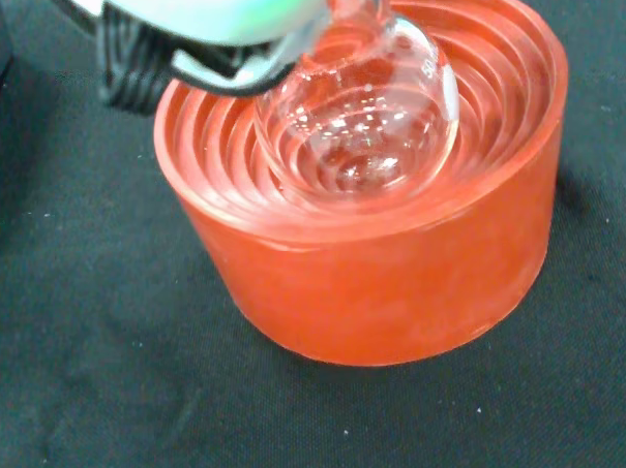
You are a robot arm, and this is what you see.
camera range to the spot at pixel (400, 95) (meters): 0.145
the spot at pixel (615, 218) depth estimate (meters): 0.168
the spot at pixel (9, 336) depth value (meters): 0.186
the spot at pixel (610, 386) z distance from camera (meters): 0.140
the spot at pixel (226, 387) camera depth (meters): 0.160
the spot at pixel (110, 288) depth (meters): 0.189
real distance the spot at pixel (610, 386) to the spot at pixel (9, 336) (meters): 0.160
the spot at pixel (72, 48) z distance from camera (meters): 0.288
